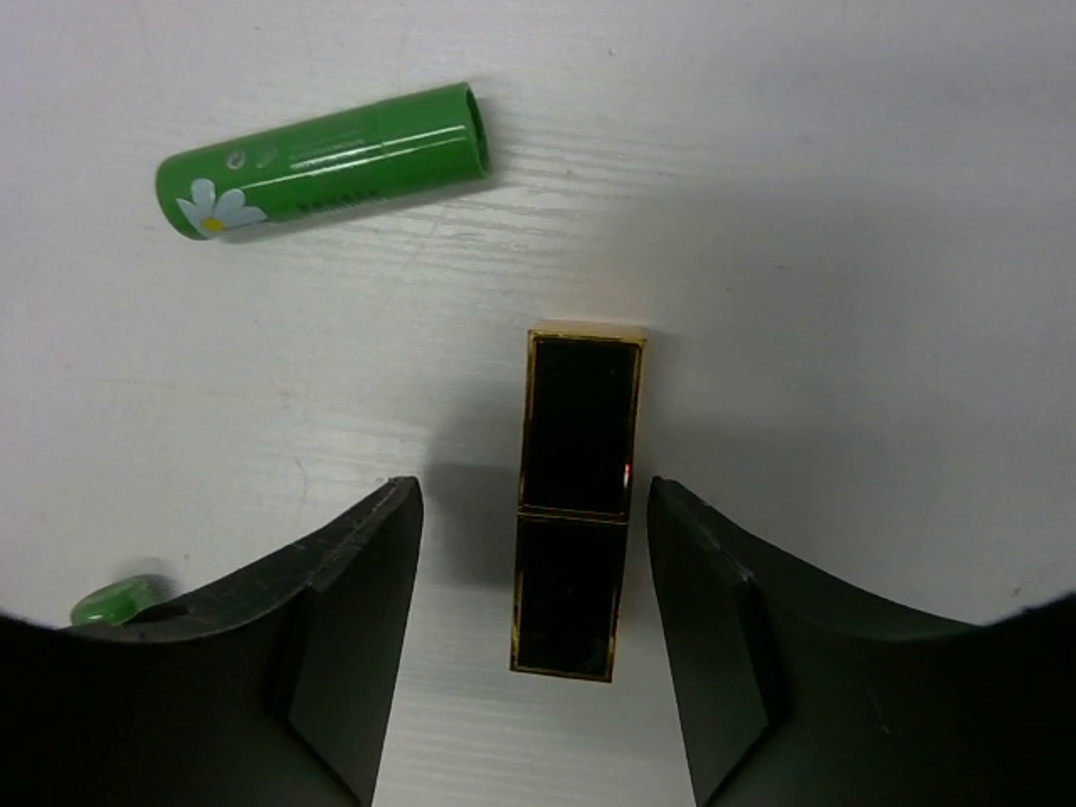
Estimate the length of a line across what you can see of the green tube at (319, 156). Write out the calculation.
Real span ≈ 1.7 cm
Opposite edges: (311, 120), (331, 209)
Span in pixels = √((331 - 311)² + (209 - 120)²) = 91 px
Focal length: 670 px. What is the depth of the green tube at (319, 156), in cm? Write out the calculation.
Distance from the camera = focal length × real span / span in pixels = 670 × 1.7 / 91 = 12.5 cm
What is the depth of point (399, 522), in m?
0.130
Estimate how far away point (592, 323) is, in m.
0.146
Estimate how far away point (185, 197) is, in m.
0.133
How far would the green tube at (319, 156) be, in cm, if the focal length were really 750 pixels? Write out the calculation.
Distance from the camera = focal length × real span / span in pixels = 750 × 1.7 / 91 = 14.0 cm
